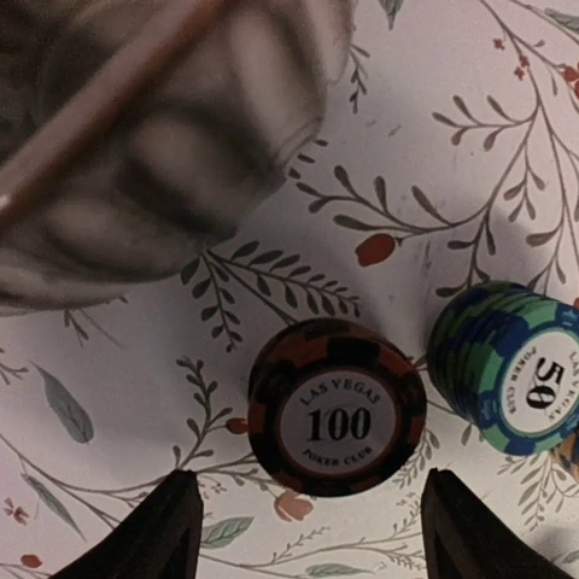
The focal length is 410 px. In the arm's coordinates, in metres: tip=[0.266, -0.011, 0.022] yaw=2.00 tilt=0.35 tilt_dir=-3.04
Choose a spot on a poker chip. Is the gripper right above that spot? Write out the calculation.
Poker chip: pixel (337, 407)
Spot straight below the gripper: (312, 491)
Error right in the image ≈ 0.005 m
Error up in the image ≈ 0.026 m
Image right, in the arm's axes = (cos(yaw), sin(yaw)) = (cos(2.00), sin(2.00)) = (-0.416, 0.909)
Image up, in the arm's axes = (-sin(yaw), cos(yaw)) = (-0.909, -0.416)
Move = error right · image right + error up · image up = 0.005 · (-0.416, 0.909) + 0.026 · (-0.909, -0.416) = (-0.026, -0.006) m
New position = tip + move = (0.266, -0.011) + (-0.026, -0.006) = (0.240, -0.017) m
Distance to move = √((-0.026)² + (-0.006)²) = 0.027 m
Lined up (within 0.02 m)? 0.027 ≥ 0.02, so no
